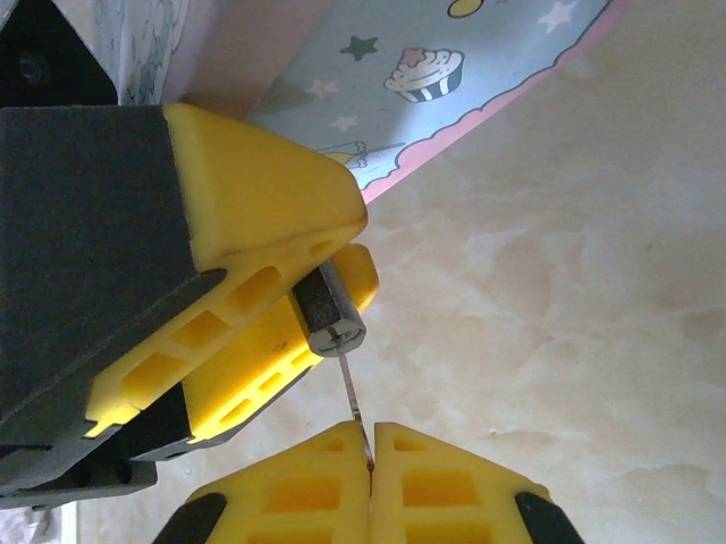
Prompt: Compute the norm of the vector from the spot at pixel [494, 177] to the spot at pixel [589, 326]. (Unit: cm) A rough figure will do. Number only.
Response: 6

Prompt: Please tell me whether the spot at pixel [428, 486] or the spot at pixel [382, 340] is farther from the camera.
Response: spot at pixel [382, 340]

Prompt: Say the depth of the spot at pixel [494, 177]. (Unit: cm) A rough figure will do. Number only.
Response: 15

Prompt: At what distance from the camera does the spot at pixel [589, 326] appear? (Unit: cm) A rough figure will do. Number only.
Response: 13

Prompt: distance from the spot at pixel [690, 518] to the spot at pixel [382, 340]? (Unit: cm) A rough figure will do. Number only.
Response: 11

